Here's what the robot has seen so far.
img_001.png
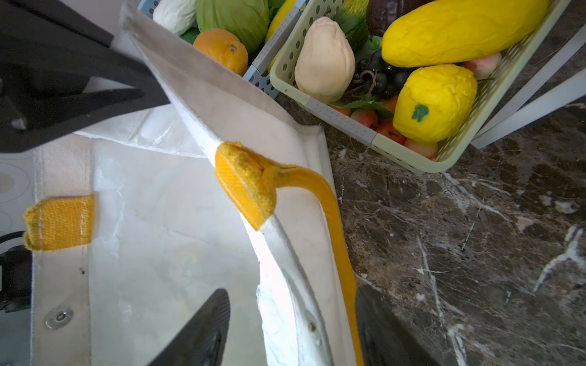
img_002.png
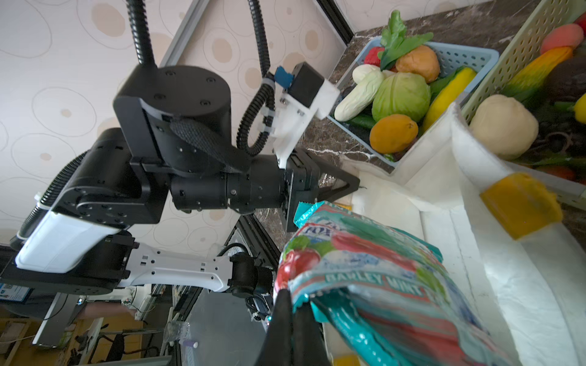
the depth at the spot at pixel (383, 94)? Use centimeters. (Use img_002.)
38.3 cm

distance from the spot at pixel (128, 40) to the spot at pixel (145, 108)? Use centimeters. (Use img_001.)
3.3 cm

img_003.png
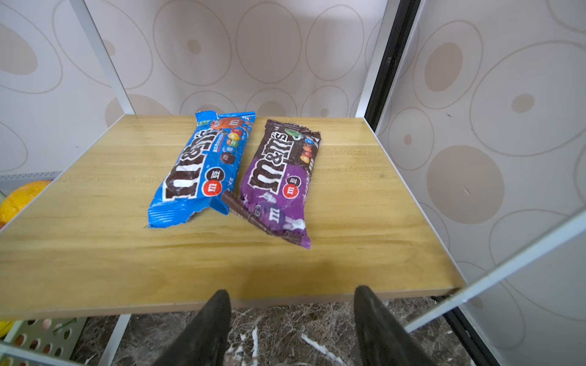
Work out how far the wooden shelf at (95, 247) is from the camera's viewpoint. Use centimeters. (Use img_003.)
12.6 cm

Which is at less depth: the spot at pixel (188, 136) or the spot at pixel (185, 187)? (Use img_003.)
The spot at pixel (185, 187)

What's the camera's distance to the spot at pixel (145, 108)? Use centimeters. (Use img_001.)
11.7 cm

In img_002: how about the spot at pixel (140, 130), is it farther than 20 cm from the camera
Nope

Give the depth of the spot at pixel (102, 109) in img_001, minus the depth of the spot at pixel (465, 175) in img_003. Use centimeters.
-17.6 cm

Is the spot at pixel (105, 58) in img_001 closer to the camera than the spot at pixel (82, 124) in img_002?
Yep

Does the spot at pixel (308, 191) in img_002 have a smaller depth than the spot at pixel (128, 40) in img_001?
Nope

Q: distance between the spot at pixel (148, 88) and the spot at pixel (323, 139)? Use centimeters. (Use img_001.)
22.0 cm

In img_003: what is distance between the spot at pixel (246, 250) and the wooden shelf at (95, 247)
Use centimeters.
9.3 cm

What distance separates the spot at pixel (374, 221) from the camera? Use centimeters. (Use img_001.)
26.0 cm

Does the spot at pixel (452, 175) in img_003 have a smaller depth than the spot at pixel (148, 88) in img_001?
Nope

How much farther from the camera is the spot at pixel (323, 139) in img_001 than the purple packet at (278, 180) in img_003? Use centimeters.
14.3 cm

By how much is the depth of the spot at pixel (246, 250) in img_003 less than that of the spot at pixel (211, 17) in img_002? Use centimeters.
42.1 cm

